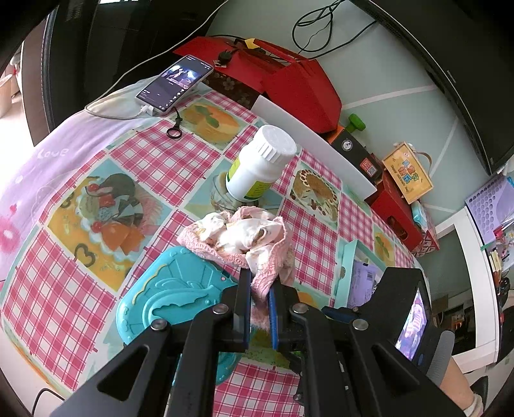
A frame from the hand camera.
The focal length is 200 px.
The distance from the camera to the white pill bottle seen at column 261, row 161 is 21 cm.
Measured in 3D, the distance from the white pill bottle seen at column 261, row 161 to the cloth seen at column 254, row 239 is 12 cm.
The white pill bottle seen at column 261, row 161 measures 6 cm across.
